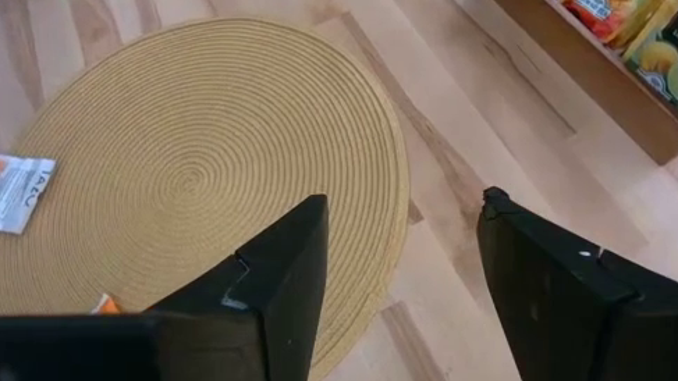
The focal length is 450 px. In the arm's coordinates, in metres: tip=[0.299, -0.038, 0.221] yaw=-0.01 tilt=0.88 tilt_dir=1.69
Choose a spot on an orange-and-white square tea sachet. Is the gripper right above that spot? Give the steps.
Orange-and-white square tea sachet: at (6, 187)
Going straight down, the gripper lands at: (434, 330)
Gap right in the picture ≈ -0.359 m
Gap up in the picture ≈ 0.116 m
Picture right, in the arm's axes = (cos(yaw), sin(yaw)) = (cos(-0.01), sin(-0.01)) = (1.000, -0.010)
Picture up, in the arm's axes = (-sin(yaw), cos(yaw)) = (0.010, 1.000)
Move = gap right · picture right + gap up · picture up = -0.359 · (1.000, -0.010) + 0.116 · (0.010, 1.000) = (-0.358, 0.120) m
Target = tip + move = (0.299, -0.038) + (-0.358, 0.120) = (-0.059, 0.082) m
Distance to move = √((-0.358)² + 0.120²) = 0.378 m
Lined up (within 0.02 m)? 0.378 ≥ 0.02, so no
